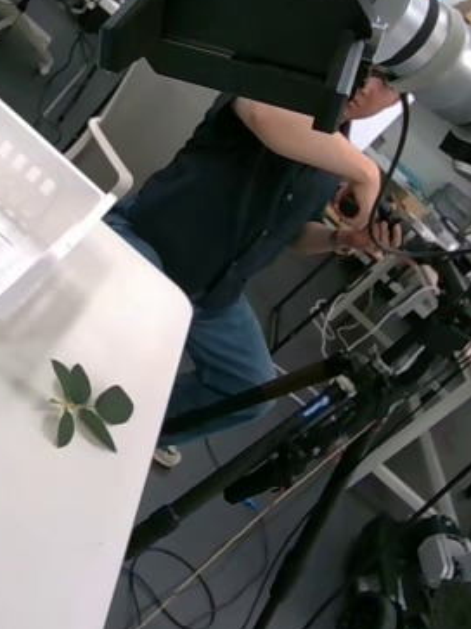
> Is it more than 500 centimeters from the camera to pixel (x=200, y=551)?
no
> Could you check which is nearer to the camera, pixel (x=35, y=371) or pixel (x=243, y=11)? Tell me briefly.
Between pixel (x=35, y=371) and pixel (x=243, y=11), the one more in the foreground is pixel (x=243, y=11).
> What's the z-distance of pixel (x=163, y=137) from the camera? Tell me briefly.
The estimated depth of pixel (x=163, y=137) from the camera is 158.6 centimeters.
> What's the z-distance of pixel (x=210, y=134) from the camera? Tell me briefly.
Pixel (x=210, y=134) sits 140.0 centimeters from the camera.
